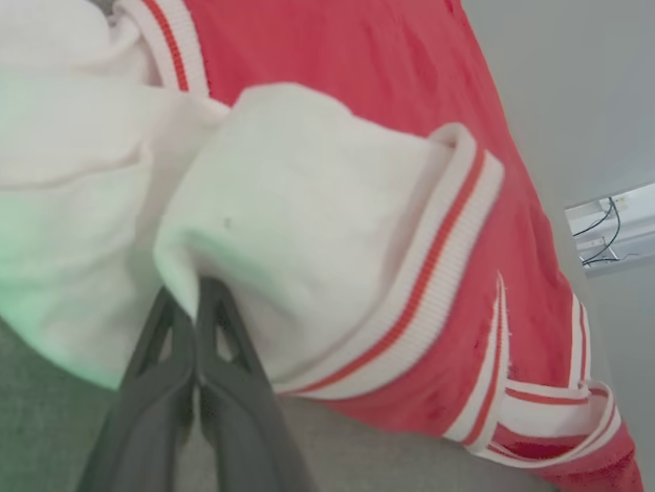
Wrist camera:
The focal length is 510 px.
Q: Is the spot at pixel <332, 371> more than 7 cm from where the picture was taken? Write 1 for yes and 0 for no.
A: 1
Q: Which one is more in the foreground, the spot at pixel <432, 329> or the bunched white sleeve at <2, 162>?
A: the bunched white sleeve at <2, 162>
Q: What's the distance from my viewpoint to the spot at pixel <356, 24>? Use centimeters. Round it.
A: Approximately 20 cm.
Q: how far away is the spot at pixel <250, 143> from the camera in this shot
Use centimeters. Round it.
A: Estimated at 9 cm.
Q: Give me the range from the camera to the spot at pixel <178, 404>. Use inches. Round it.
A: Around 3 in.
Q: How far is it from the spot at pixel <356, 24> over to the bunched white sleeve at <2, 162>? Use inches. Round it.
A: approx 6 in
